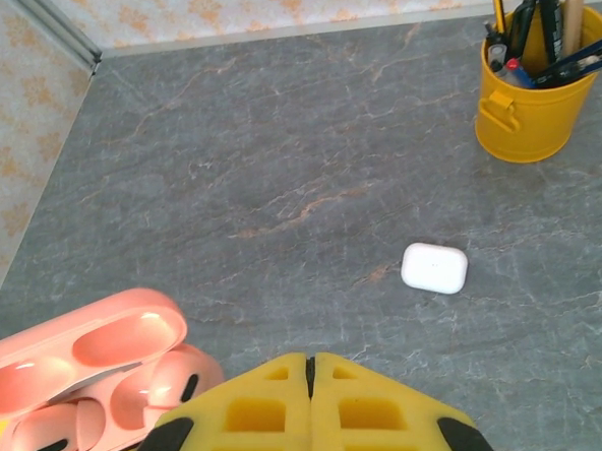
When you look at this picture and think about how far things are from the camera, which would you say is nearer, the yellow pen cup at 533,95 or the white case at 433,268?
Answer:
Pretty sure it's the yellow pen cup.
depth of the counter at 290,155
Round it.
Answer:
That's 0.50 meters.
distance camera the surface at 143,35
Round it.
Answer:
Maybe 0.70 meters.
Estimate the distance between the camera and the surface at 369,152. Round it.
Answer:
It's 0.46 meters away.
Could you check if the surface at 490,82 is closer to the camera than 0.2 meters? Reply YES or NO.
Answer:
NO
Tell me the distance from the viewpoint to the surface at 81,170. Round it.
Answer:
It's 0.63 meters away.
the depth at the surface at 417,36? Round it.
Answer:
The surface at 417,36 sits about 0.50 meters away.
